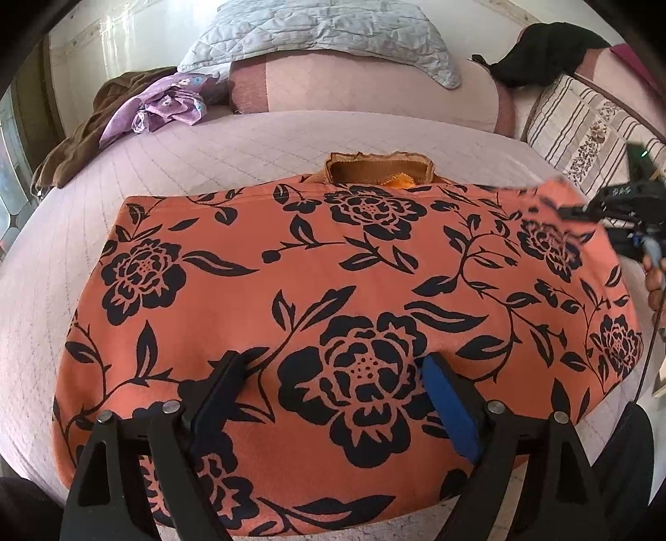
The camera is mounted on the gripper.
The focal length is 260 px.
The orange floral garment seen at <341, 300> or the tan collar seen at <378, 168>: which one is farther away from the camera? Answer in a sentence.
Ranking the orange floral garment seen at <341, 300> and the tan collar seen at <378, 168> by depth, the farther comes out as the tan collar.
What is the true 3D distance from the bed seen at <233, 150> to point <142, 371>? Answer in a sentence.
Measured in 3D, the distance from the bed seen at <233, 150> to point <142, 371> is 31.9 cm.
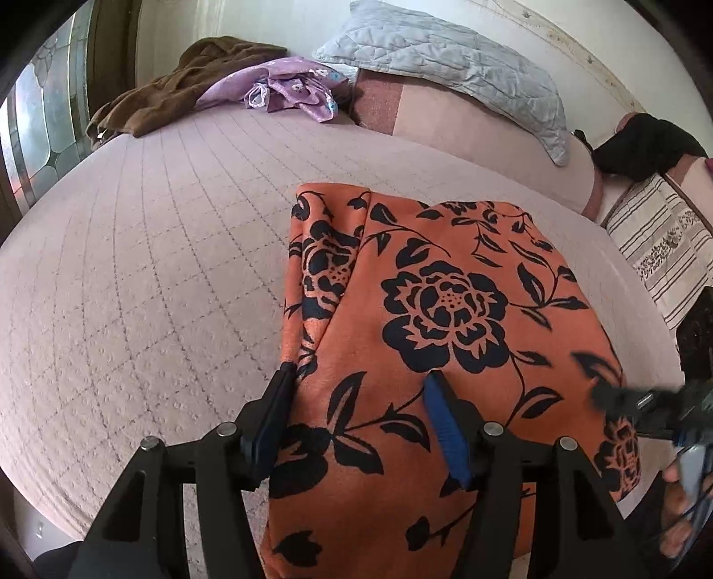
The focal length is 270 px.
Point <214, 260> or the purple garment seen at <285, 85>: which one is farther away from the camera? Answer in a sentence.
Ranking point <214, 260> and the purple garment seen at <285, 85> by depth, the farther comes out as the purple garment seen at <285, 85>.
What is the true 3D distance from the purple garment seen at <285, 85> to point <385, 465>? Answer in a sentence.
Measured in 3D, the distance from the purple garment seen at <285, 85> to point <385, 465> is 57.7 cm.
